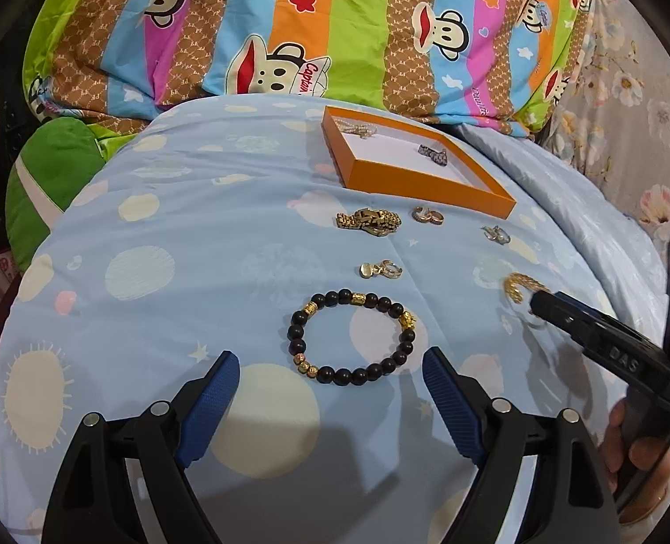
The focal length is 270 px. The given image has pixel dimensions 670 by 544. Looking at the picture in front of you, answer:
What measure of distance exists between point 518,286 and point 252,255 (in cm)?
22.0

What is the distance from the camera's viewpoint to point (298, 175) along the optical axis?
0.778ft

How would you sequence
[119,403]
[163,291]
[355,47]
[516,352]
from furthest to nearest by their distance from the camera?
[355,47], [516,352], [163,291], [119,403]

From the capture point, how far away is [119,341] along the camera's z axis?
0.337ft

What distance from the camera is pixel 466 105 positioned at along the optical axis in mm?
577

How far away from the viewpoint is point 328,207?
20.9cm

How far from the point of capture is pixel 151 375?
98 mm

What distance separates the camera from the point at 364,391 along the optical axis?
12.0 centimetres

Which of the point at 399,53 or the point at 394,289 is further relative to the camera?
the point at 399,53

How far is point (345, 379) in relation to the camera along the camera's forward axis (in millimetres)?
119

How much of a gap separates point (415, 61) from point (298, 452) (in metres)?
0.775

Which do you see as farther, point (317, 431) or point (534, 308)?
point (534, 308)

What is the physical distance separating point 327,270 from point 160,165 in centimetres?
20.0

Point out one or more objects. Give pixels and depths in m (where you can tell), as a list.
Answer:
- black-and-gold bead bracelet (349, 337)
- small pendant (379, 270): 0.176 m
- gold watch band (368, 221)

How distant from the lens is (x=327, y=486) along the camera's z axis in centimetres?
8.7

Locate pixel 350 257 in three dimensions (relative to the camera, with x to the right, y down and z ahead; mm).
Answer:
(10, -10, 179)

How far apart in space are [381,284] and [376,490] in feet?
0.389

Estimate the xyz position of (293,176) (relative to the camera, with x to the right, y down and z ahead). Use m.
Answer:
(-0.037, -0.088, 0.234)
